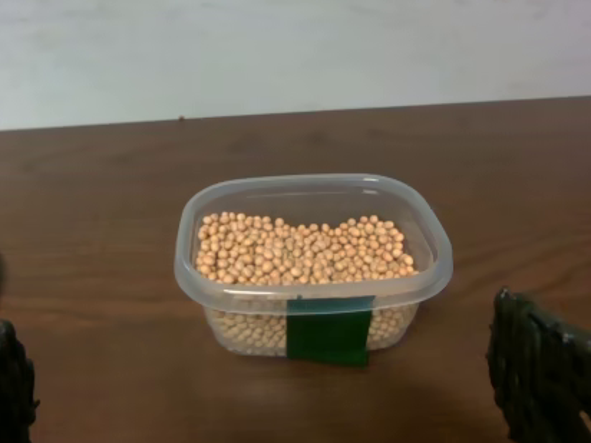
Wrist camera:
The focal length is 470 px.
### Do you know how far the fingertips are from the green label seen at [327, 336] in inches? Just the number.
7.2

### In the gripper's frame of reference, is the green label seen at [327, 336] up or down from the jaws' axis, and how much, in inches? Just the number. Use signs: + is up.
-4.5

